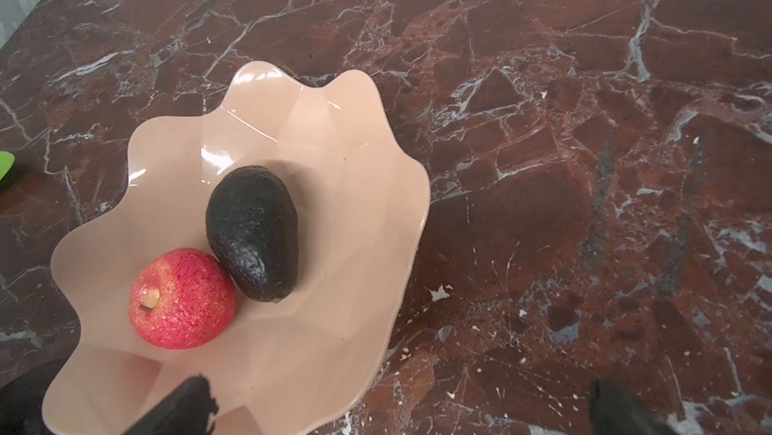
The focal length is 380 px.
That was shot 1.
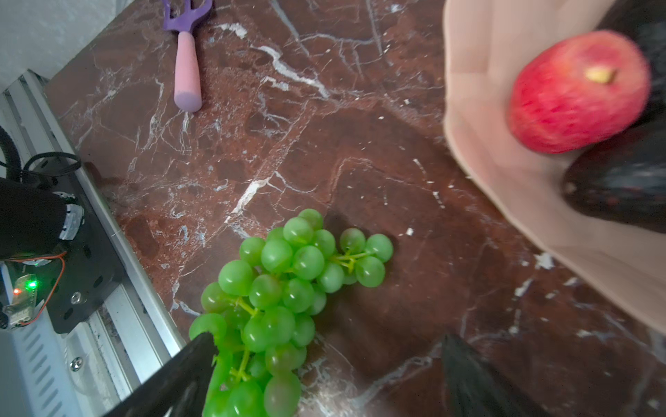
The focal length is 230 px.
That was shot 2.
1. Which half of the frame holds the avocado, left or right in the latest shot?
right
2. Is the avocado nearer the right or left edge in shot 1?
left
